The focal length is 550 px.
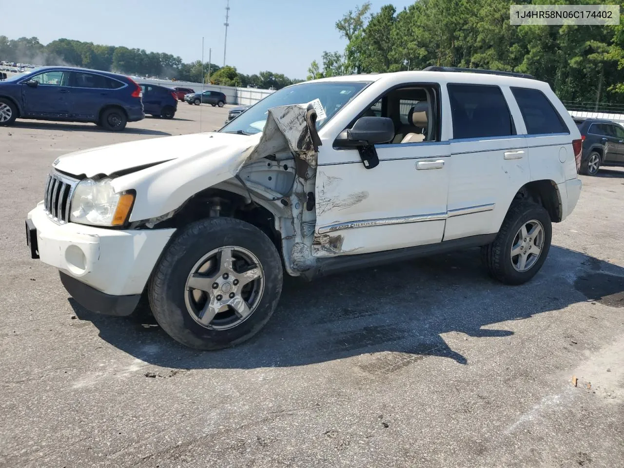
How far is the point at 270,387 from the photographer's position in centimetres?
321

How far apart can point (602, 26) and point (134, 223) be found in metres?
48.4

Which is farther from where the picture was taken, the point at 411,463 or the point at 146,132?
the point at 146,132

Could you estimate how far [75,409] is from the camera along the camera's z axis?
2.85m

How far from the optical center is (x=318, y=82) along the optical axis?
4840 mm

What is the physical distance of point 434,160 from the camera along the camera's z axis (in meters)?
4.41

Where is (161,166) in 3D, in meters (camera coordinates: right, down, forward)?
(-0.93, -0.42, 3.37)

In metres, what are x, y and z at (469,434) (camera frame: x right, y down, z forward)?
(0.84, 1.07, 2.91)

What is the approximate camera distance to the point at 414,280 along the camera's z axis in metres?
5.33

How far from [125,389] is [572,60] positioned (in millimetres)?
48300

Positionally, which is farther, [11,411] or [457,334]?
[457,334]

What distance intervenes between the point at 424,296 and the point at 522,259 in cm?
122

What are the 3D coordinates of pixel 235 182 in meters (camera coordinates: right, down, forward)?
(-0.51, -0.34, 3.62)

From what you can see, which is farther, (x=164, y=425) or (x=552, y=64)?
(x=552, y=64)

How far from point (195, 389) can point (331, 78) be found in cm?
293

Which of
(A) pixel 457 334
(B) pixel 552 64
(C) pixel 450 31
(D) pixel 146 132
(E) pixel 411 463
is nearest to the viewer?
(E) pixel 411 463

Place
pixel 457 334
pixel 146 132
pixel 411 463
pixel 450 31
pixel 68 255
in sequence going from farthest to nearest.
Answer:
pixel 450 31
pixel 146 132
pixel 457 334
pixel 68 255
pixel 411 463

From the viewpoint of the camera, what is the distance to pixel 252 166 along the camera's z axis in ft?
12.1

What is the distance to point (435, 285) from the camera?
5.23 meters

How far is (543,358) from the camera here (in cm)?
389

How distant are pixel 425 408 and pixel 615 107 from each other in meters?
42.4

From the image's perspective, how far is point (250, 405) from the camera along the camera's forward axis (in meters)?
3.01

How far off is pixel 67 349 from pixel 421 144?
9.76 ft
